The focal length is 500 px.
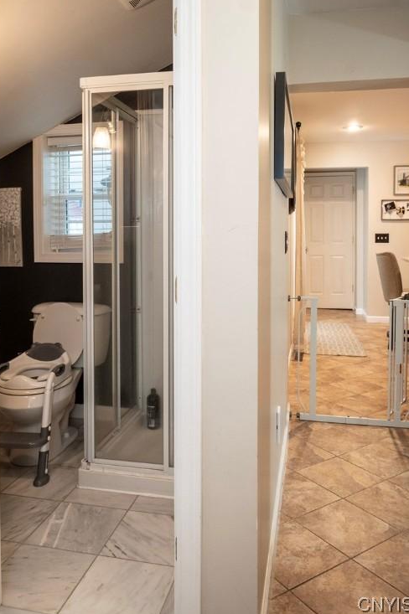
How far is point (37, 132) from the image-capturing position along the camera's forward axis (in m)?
3.35

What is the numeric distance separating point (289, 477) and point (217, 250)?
64.6 inches

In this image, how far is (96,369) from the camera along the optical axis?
2569 mm

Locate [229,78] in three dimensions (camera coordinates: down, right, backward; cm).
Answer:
(-60, 6, -131)

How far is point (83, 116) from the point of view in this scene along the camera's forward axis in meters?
2.48

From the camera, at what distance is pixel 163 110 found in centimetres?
243

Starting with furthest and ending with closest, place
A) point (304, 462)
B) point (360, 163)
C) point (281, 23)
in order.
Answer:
point (360, 163) > point (304, 462) > point (281, 23)

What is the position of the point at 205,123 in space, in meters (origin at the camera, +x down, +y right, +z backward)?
(-0.49, 0.00, -1.33)

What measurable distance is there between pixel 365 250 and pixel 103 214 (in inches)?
231

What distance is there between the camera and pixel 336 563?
1880 mm

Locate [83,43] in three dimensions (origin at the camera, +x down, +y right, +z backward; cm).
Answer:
(-141, -65, -264)

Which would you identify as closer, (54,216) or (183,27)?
(183,27)

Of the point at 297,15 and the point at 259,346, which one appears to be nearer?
the point at 259,346

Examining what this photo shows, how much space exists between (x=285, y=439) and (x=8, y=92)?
247cm

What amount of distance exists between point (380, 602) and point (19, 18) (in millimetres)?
2791

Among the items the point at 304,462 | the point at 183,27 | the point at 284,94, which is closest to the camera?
the point at 183,27

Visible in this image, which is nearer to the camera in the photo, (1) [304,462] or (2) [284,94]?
(2) [284,94]

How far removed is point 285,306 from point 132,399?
95 cm

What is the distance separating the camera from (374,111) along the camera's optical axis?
224 inches

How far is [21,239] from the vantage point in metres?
3.53

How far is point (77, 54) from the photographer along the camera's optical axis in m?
2.72

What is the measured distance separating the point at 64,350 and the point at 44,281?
736 millimetres

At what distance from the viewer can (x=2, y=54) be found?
8.15 ft
